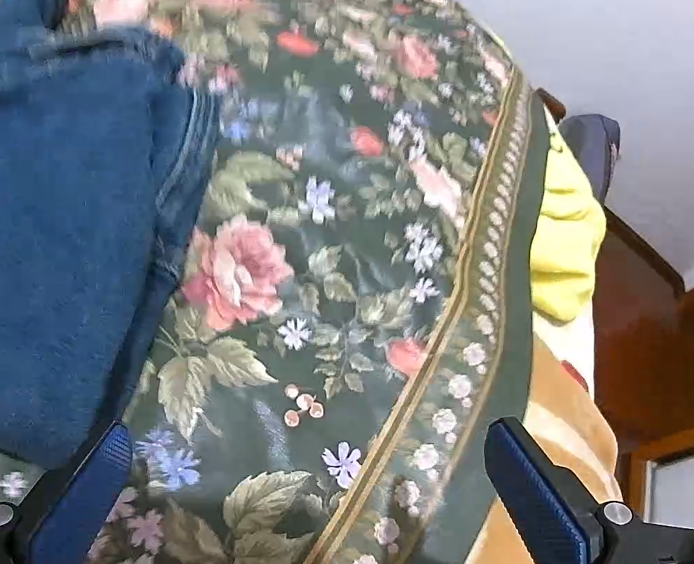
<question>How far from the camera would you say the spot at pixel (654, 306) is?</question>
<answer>155.7 centimetres.</answer>
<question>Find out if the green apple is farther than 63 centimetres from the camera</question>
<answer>There isn't a green apple in this view.</answer>
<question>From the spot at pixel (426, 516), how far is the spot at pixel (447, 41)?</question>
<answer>42.1 centimetres.</answer>
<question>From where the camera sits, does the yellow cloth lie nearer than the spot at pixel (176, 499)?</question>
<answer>No.</answer>
